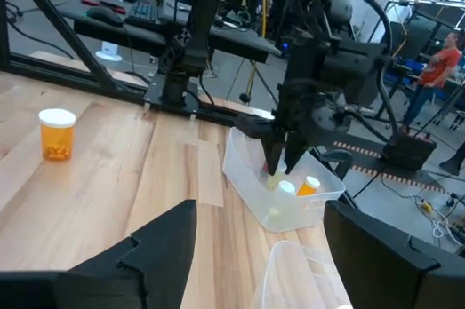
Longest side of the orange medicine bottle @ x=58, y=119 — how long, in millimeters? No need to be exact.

Approximately 74 millimetres.

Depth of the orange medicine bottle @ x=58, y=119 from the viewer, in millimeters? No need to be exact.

Approximately 395 millimetres.

